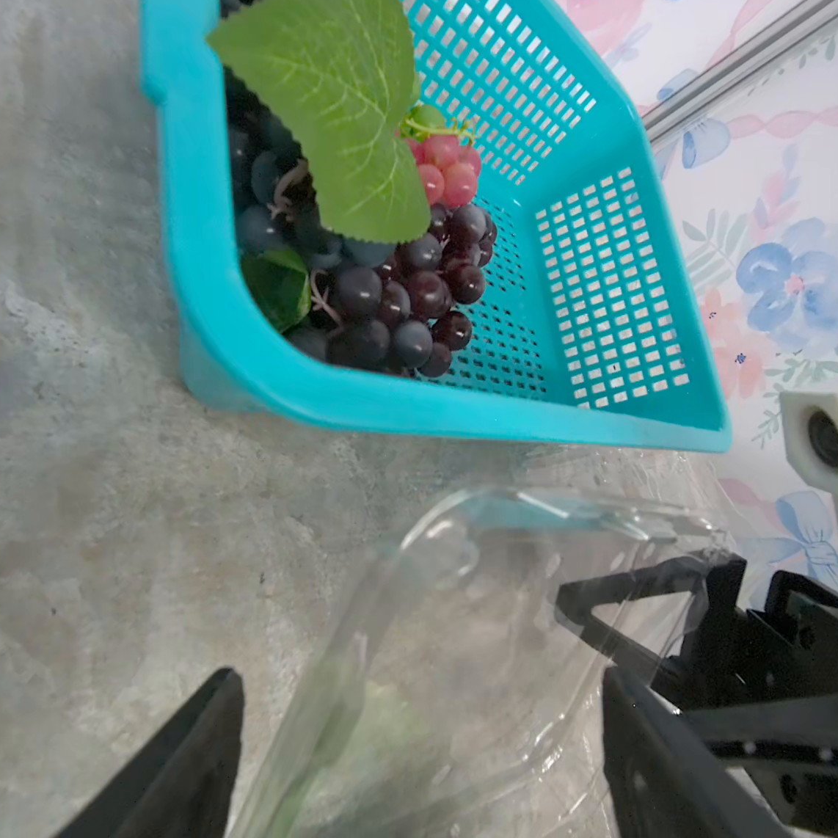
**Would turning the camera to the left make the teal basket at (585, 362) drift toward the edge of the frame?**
Yes.

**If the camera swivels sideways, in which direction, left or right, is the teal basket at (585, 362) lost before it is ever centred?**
Left.

